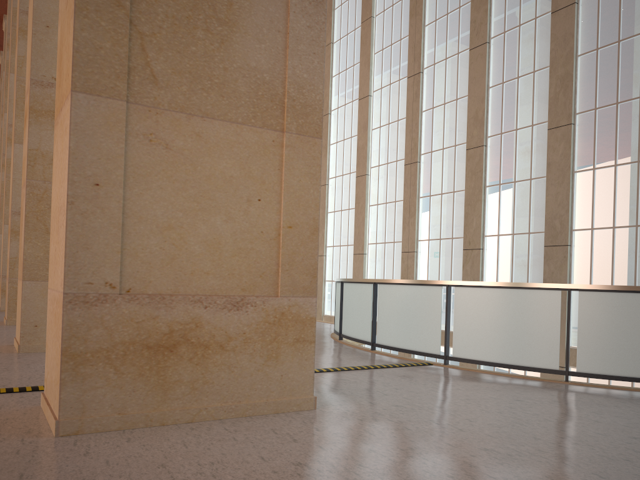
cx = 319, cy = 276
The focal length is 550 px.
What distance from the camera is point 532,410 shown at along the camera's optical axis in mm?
7525

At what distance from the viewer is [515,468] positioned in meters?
5.10

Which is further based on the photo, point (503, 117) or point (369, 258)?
point (369, 258)

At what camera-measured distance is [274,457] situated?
5.19 meters

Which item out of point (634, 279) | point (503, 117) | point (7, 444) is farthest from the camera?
point (503, 117)

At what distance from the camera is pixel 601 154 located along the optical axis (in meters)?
15.3

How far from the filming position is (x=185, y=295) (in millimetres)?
6325

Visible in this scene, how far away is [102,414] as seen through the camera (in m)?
5.84

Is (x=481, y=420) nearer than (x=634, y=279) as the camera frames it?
Yes

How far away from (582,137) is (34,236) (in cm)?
1439

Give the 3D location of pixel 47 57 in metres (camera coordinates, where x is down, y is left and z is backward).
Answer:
(-4.53, 5.65, -11.45)

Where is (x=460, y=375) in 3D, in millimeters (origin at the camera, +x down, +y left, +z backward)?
(1849, -2602, -10257)

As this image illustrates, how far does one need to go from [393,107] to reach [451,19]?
4.05 metres

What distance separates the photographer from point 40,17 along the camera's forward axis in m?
11.4

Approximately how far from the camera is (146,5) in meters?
6.06

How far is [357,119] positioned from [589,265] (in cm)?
1337

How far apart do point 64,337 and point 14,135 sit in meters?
14.0

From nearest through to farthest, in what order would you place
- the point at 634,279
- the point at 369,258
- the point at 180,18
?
the point at 180,18, the point at 634,279, the point at 369,258

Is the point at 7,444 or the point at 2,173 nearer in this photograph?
the point at 7,444

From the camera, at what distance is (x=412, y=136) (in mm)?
21801

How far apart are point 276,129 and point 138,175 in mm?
1837

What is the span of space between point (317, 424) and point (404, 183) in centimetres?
1696

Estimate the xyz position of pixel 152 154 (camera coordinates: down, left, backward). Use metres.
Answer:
(-1.35, 1.85, -6.11)
